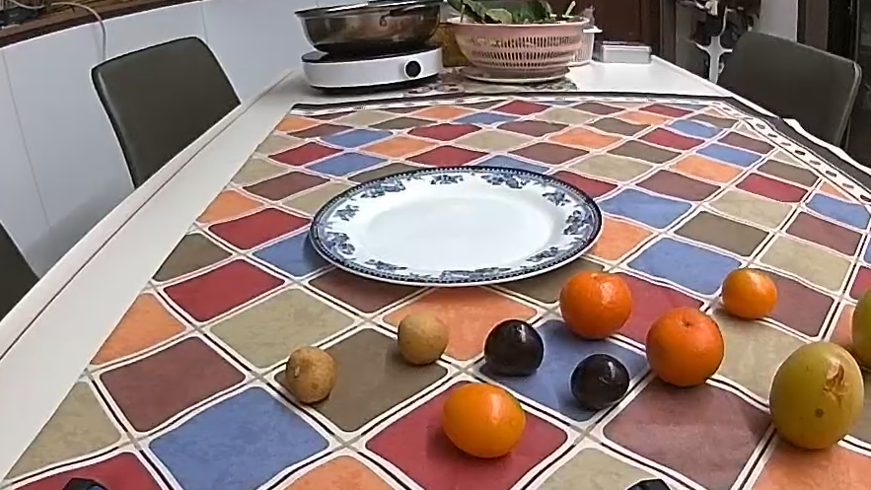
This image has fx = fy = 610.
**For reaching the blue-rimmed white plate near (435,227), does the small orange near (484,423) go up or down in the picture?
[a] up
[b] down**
[a] up

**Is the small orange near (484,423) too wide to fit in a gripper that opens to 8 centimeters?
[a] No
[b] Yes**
[a] No

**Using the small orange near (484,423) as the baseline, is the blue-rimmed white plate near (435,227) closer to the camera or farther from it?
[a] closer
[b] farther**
[b] farther

